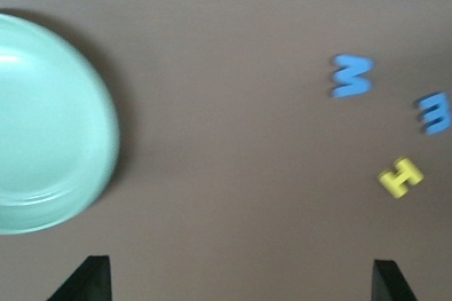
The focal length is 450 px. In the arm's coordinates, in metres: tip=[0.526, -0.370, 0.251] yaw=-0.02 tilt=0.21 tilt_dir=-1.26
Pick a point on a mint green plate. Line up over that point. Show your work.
Mint green plate: pixel (10, 132)
Where the gripper would land: (239, 104)
Error right in the image: about -0.206 m
Error up in the image: about -0.017 m
Image right, in the arm's axes = (cos(yaw), sin(yaw)) = (cos(-0.02), sin(-0.02)) = (1.000, -0.020)
Image up, in the arm's axes = (-sin(yaw), cos(yaw)) = (0.020, 1.000)
Move = error right * image right + error up * image up = -0.206 * (1.000, -0.020) + (-0.017) * (0.020, 1.000) = (-0.206, -0.013) m
Goal = tip + move = (0.526, -0.370) + (-0.206, -0.013) = (0.320, -0.383) m
Distance to move = sqrt((-0.206)^2 + (-0.013)^2) = 0.206 m
Lined up already (within 0.02 m)? 0.206 >= 0.02, so no
